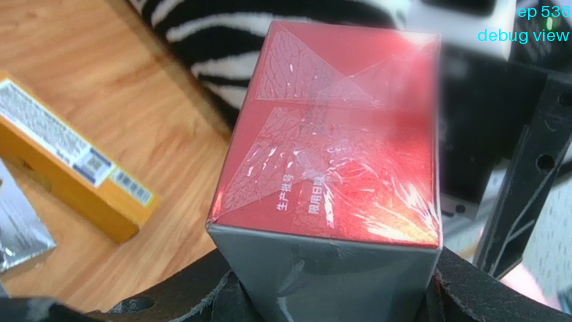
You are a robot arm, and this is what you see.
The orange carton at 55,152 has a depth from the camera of 0.43 m.
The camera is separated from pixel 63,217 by 0.45 m.
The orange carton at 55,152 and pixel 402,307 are 0.41 m apart.
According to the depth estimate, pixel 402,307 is 0.09 m from the camera.
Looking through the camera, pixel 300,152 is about 0.09 m away.
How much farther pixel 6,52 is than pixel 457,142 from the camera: 0.26 m.
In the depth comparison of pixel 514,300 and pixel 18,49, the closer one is pixel 514,300.
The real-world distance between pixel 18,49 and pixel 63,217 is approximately 0.20 m.
